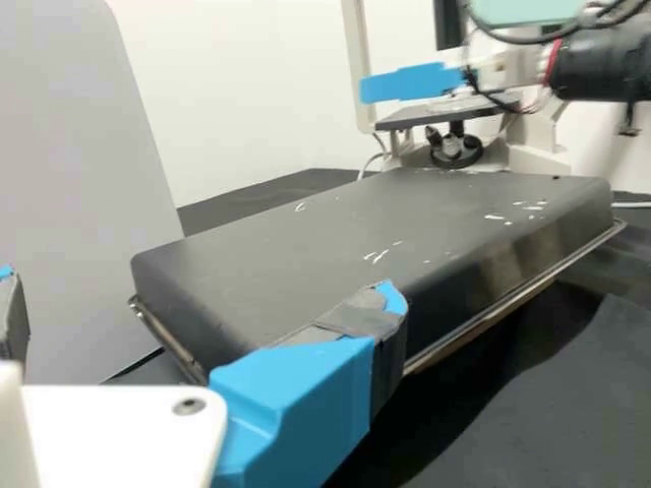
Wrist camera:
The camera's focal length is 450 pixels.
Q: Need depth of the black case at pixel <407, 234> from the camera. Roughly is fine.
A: Approximately 36 centimetres.
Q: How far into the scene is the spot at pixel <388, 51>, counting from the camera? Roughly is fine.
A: Approximately 99 centimetres.
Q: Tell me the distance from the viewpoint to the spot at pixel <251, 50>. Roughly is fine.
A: Approximately 117 centimetres.
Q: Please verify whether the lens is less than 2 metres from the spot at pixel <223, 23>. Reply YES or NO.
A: YES.
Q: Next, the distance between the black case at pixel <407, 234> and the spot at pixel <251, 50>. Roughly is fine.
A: Approximately 98 centimetres.
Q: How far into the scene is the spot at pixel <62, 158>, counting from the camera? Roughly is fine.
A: Approximately 41 centimetres.
